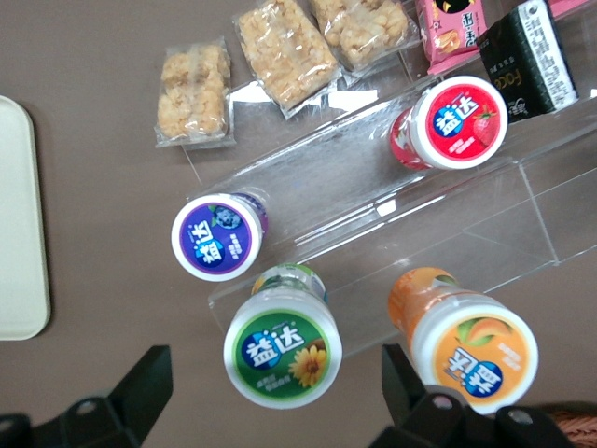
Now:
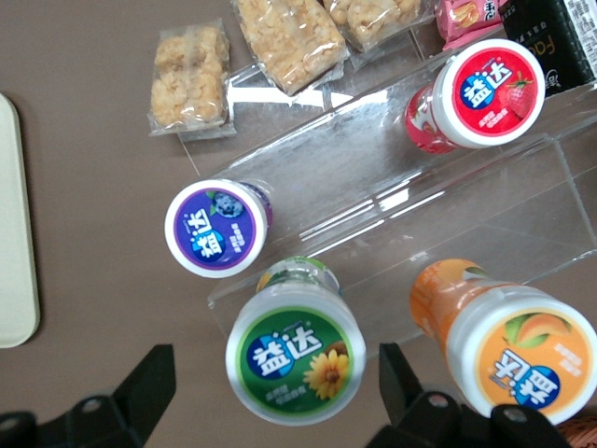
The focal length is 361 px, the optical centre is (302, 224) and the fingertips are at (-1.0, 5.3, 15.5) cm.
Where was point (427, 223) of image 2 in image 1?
[406, 234]
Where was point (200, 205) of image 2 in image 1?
[202, 217]
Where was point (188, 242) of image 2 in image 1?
[192, 249]
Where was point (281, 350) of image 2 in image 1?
[270, 345]
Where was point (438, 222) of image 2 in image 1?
[416, 234]
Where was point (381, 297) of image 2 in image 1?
[364, 299]
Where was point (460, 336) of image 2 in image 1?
[421, 335]
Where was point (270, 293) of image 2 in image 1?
[262, 297]
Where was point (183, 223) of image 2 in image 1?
[187, 233]
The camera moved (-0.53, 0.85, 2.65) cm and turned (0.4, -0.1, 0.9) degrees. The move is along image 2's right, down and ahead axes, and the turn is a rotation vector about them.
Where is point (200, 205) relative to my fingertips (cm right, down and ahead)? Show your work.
Match in image 1: (202, 217)
Lens distortion: small
Corrected for the turn = (202, 217) rotated by (-0.4, 0.1, -0.9) degrees = (203, 221)
Parallax in y = 221 - 205 = 16 px
Pixels from centre = 221 - 224 = -3 px
Depth = (focal length * move down - pixels from centre * move ahead) / parallax = (361 * 0.85 - (-3) * 2.65) / 16 = (306.85 - (-7.95)) / 16 = 314.8 / 16 = 19.7 cm
Right of the camera = (x - centre x) * depth / focal length = (200 - 302) * 19.7 / 361 = -5.6 cm
Down from the camera = (y - centre y) * depth / focal length = (205 - 224) * 19.7 / 361 = -1.0 cm
Offset = (right, down, depth) - fingertips = (-5.6, -1.0, 19.7) - (-1.0, 5.3, 15.5) = (-4.6, -6.3, 4.2) cm
If I closed now, would that point be between the fingertips? no
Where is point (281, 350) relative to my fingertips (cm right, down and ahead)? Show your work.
Match in image 1: (270, 345)
Lens distortion: small
Corrected for the turn = (270, 345) rotated by (-0.4, 0.1, -0.9) degrees = (272, 348)
Parallax in x = 272 - 281 = -9 px, too small to triangulate
Estimated depth ~ 13.6 cm
Right of the camera = (x - centre x) * depth / focal length = (281 - 302) * 13.6 / 361 = -0.8 cm
Down from the camera = (y - centre y) * depth / focal length = (350 - 224) * 13.6 / 361 = 4.7 cm
Offset = (right, down, depth) - fingertips = (-0.8, 4.7, 13.6) - (-1.0, 5.3, 15.5) = (0.2, -0.6, -1.9) cm
If I closed now, would that point be between the fingertips? yes
